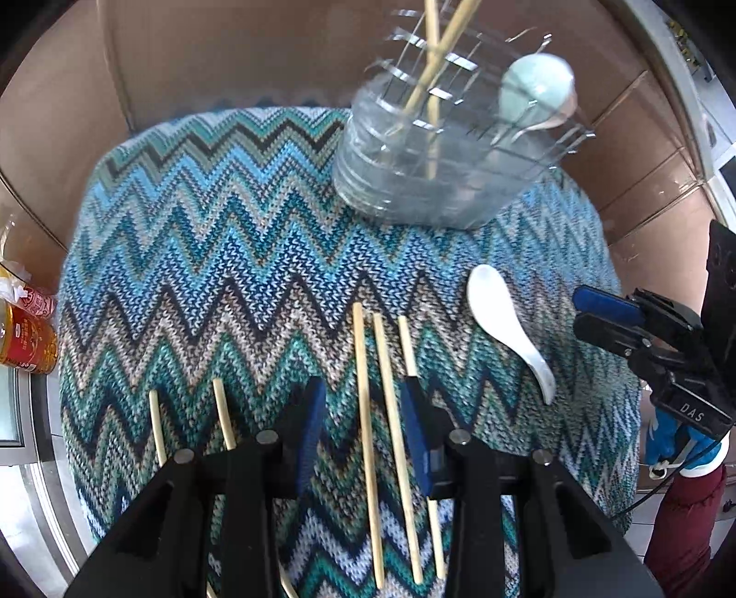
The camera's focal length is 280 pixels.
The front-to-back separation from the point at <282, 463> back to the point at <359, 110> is 0.054 meters.
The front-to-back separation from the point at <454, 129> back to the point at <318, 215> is 0.071 meters.
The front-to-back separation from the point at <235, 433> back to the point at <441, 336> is 0.049 meters.
